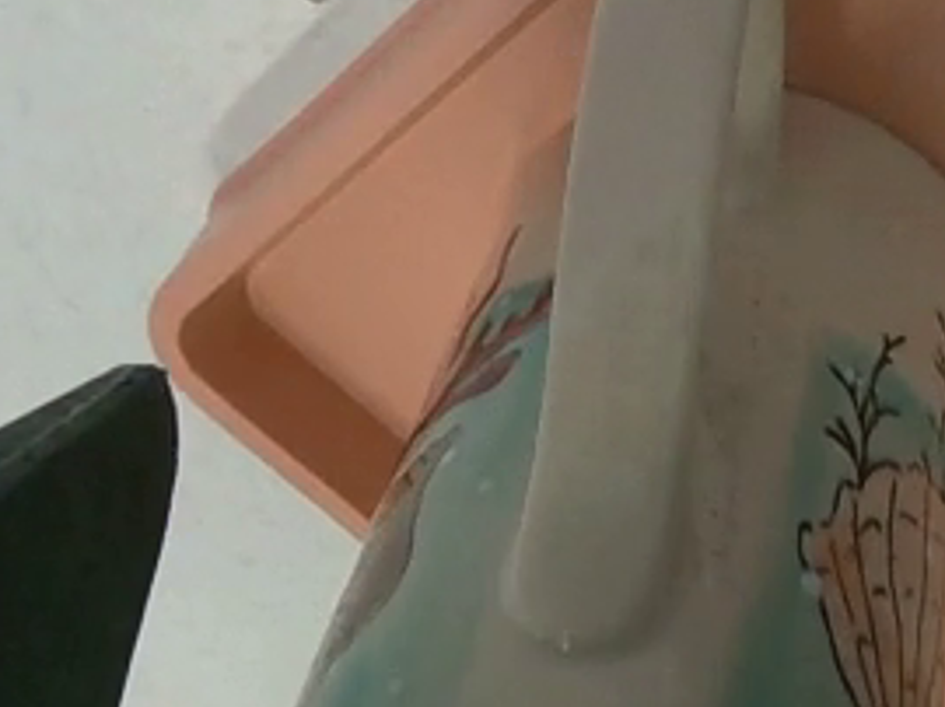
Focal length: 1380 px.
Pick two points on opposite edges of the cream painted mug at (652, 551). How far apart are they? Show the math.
True span ≈ 7.4 cm
Edges: (408, 449), (944, 673)
Span in pixels = sqrt((944 - 408)^2 + (673 - 449)^2) = 581 px
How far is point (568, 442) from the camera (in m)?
0.15
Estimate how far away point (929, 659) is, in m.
0.17
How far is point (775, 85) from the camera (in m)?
0.18
